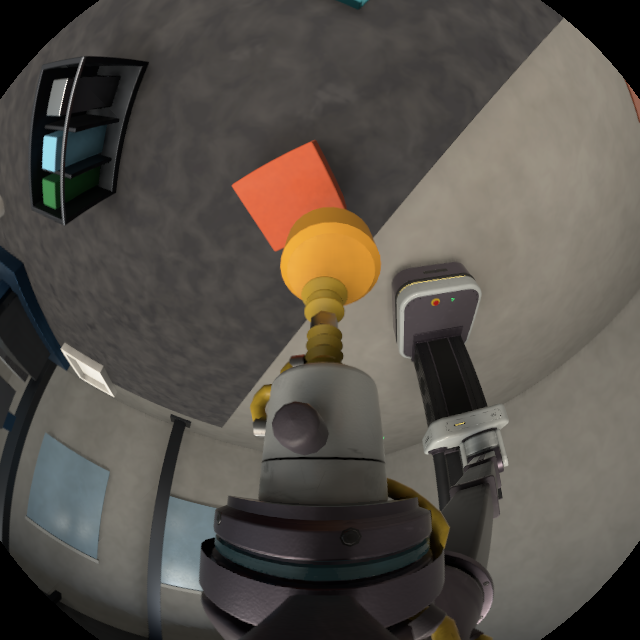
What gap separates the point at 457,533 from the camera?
10.6cm

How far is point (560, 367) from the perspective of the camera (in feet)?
6.995

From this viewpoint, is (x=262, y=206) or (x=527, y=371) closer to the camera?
(x=262, y=206)

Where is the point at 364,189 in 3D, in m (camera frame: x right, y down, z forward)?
(0.053, -0.155, 0.245)

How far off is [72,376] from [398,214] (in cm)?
629.6

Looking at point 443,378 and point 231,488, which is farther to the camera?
point 231,488

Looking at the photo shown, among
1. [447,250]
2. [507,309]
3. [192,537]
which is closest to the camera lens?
[447,250]

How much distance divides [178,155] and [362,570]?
0.358 meters

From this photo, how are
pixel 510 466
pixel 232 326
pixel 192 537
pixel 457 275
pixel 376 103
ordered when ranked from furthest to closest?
pixel 192 537
pixel 510 466
pixel 457 275
pixel 232 326
pixel 376 103

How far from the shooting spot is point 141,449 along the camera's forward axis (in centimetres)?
316.4

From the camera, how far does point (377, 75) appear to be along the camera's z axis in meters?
0.143

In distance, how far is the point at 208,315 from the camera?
403mm

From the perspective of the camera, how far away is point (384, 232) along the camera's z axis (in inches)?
42.88

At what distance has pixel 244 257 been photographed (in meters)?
0.317

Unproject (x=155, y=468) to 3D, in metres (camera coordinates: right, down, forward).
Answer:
(-3.199, 2.887, 3.106)

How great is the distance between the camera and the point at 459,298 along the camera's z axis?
105.3 centimetres

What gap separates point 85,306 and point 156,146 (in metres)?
0.485

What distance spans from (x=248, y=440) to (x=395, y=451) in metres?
3.174

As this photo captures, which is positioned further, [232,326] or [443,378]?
[443,378]

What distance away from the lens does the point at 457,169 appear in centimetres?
80.6

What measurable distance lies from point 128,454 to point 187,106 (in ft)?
17.563

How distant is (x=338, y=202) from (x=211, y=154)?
174 millimetres

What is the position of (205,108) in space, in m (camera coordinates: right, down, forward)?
(-0.130, -0.240, 0.165)
